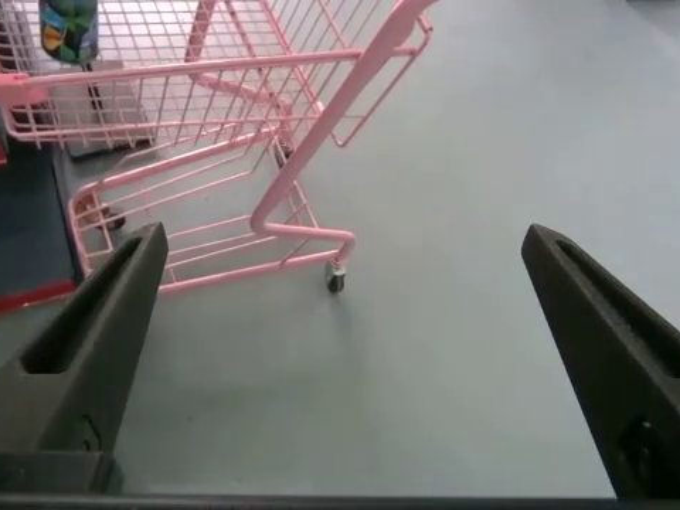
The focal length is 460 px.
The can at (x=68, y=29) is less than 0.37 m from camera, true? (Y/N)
N
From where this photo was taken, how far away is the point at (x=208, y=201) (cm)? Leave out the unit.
119.6
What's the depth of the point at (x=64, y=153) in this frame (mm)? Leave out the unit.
1134
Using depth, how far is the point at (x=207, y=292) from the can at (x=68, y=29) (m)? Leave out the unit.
0.688
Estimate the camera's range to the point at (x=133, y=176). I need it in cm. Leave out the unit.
107.9
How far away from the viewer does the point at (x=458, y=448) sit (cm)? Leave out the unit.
115.5
